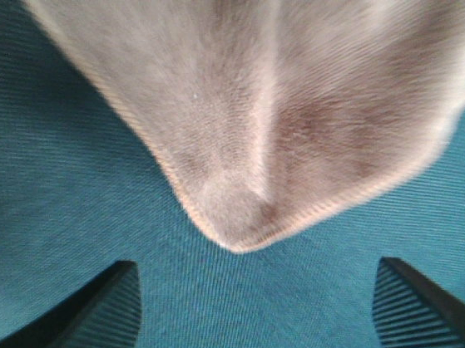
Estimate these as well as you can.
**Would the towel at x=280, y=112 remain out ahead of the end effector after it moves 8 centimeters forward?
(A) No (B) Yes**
A

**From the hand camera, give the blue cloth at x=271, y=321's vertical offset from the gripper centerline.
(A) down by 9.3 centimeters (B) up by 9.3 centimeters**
A

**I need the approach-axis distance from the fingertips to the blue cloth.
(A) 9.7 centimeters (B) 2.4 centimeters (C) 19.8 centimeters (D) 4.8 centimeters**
A

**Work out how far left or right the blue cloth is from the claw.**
Right by 1.1 centimeters.

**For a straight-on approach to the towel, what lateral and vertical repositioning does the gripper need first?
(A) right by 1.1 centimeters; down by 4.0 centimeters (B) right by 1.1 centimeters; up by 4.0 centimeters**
B

